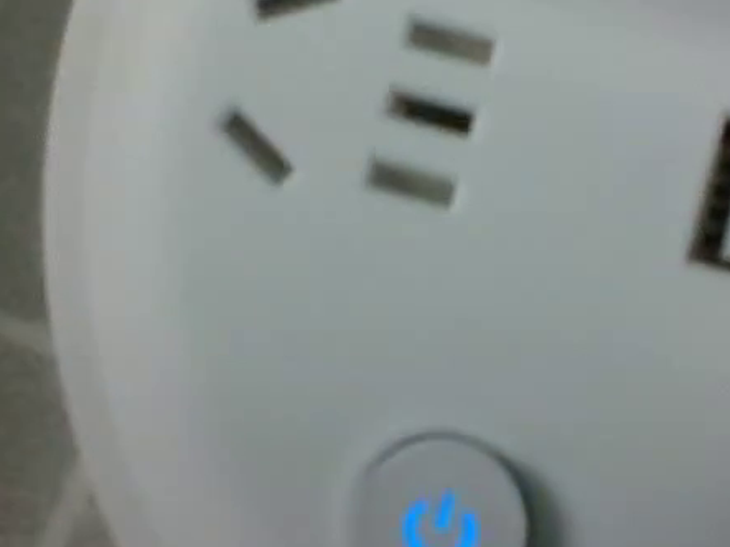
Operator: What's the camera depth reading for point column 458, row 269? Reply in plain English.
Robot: Point column 458, row 269 sits about 12.9 cm away.
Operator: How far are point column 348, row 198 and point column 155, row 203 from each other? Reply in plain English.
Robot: Close to 1.8 cm.
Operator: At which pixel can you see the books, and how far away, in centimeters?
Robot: The camera can't see the books from here.
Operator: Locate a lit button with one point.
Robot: column 442, row 529
